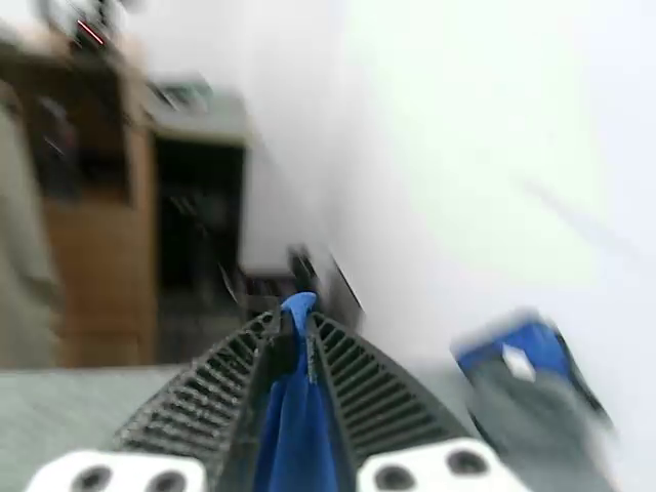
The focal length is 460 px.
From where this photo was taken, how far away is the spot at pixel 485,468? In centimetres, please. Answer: 7.6 cm or so.
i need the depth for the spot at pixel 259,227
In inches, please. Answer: Roughly 60.1 in from the viewpoint.
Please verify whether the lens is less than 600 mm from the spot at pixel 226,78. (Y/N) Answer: N
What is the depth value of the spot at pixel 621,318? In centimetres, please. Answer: Roughly 45.2 cm.
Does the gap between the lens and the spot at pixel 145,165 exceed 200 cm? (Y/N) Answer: N
